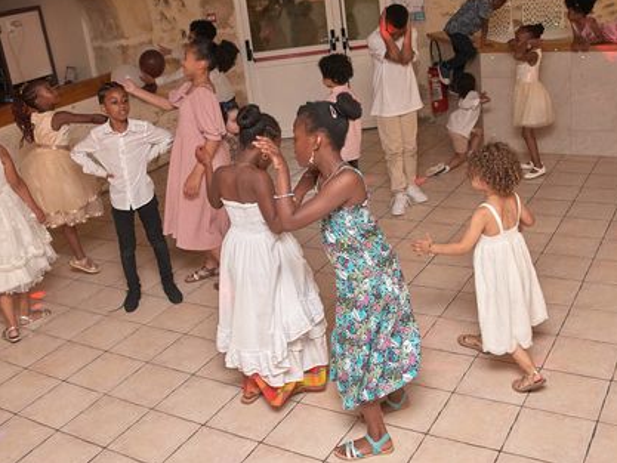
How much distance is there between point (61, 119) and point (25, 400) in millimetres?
1942

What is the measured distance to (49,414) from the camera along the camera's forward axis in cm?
387

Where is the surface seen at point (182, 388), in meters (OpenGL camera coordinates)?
(-0.66, -0.82, -3.95)

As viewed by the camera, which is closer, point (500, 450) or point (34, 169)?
point (500, 450)

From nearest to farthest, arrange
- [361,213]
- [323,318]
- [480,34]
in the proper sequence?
[361,213]
[323,318]
[480,34]

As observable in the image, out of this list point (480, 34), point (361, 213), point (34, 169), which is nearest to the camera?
point (361, 213)

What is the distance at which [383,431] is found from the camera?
3.26 metres

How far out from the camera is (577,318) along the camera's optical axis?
4102 mm

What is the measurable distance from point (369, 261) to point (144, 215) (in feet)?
6.94

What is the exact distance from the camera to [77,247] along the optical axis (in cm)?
552

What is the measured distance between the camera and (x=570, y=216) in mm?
5442

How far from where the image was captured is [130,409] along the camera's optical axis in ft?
12.6

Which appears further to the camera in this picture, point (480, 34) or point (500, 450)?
point (480, 34)

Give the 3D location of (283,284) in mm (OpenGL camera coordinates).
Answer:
(-115, -244, -3447)

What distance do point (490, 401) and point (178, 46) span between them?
19.1ft

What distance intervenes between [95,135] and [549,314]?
2.84 metres

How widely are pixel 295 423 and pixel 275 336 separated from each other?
1.46ft

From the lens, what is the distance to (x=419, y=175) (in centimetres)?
677

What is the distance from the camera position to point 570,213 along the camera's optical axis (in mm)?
5497

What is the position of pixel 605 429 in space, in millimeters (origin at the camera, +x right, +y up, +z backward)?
(1267, -844, -3220)

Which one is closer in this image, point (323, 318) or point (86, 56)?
point (323, 318)

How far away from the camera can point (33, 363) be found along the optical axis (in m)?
4.39

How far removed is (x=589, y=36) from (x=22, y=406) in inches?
206
